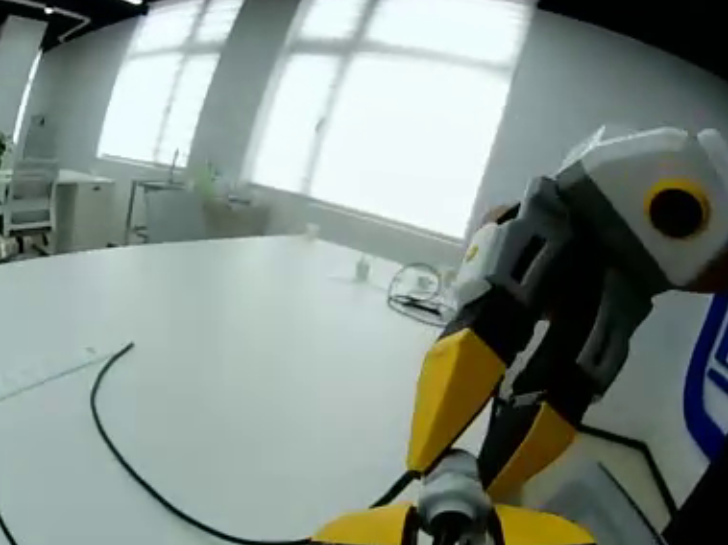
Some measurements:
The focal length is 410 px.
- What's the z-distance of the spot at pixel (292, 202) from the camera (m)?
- approx. 2.838 metres
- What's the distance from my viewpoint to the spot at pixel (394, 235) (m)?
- approx. 2.543 metres
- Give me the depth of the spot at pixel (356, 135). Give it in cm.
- approx. 264.8 centimetres
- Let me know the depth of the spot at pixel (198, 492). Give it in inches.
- approx. 13.9 inches
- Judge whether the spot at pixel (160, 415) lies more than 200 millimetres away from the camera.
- yes
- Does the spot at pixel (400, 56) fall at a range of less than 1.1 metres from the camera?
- no
